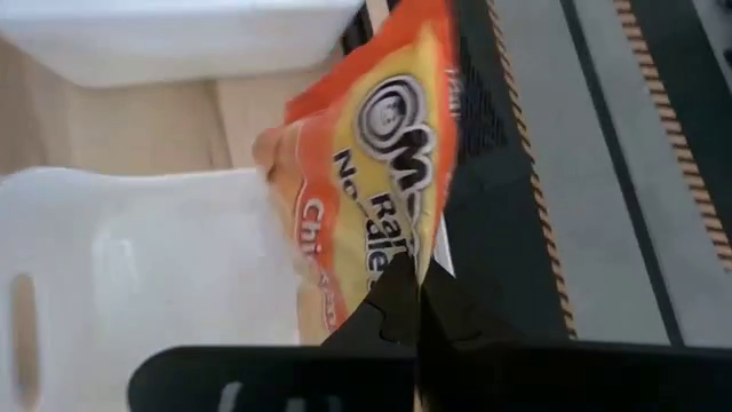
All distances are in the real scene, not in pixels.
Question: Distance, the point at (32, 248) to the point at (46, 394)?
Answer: 8.1 cm

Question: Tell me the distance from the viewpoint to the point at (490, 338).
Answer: 6.0 cm

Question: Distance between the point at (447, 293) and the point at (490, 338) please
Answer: 1.8 cm

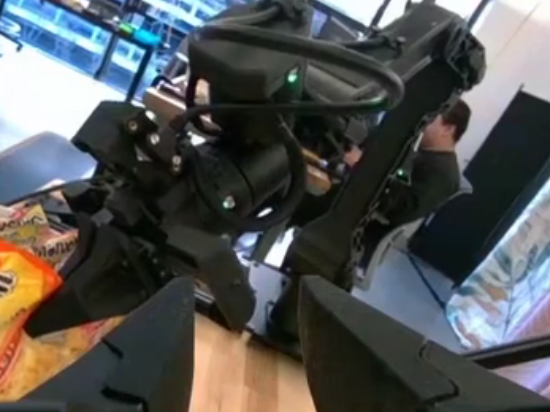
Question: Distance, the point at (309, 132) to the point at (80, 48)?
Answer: 403.6 cm

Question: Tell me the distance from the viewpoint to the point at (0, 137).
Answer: 293.9 cm

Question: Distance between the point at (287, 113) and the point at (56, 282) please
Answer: 16.8 cm

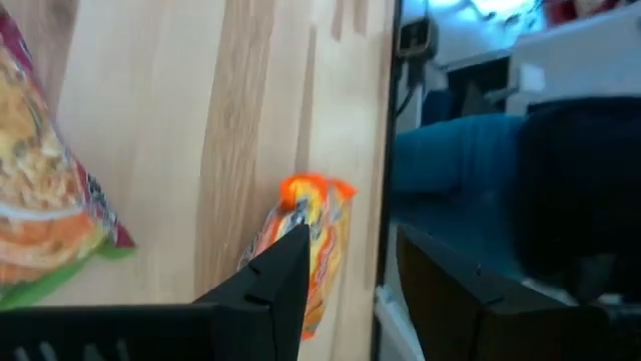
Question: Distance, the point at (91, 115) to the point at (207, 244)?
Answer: 11.1 cm

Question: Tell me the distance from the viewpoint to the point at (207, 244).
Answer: 23.9 cm

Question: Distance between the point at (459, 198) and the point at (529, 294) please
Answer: 76.6 cm

